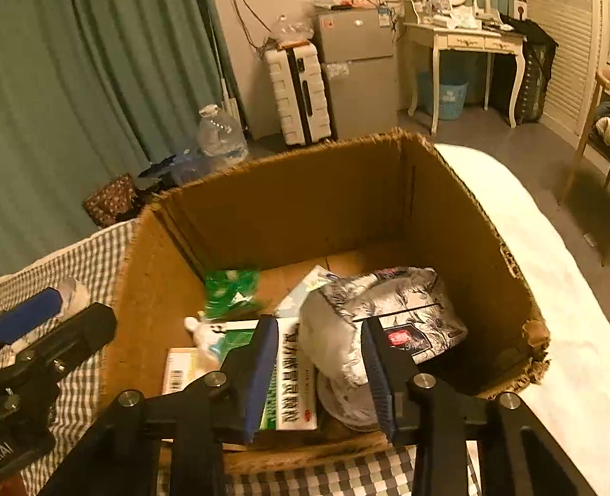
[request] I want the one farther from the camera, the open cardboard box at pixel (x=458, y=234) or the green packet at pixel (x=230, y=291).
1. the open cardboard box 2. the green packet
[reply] 2
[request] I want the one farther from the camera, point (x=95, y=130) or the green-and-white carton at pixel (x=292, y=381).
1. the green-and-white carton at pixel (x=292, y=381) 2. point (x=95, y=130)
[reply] 2
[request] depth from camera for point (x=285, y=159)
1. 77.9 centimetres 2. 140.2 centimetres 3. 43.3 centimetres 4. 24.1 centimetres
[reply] 4
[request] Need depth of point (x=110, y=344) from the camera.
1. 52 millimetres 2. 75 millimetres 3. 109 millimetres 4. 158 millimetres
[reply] 4
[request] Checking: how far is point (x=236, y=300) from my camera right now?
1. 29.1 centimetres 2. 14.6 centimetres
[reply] 1
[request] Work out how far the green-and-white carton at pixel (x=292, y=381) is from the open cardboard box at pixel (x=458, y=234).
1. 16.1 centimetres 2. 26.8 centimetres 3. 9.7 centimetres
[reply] 1
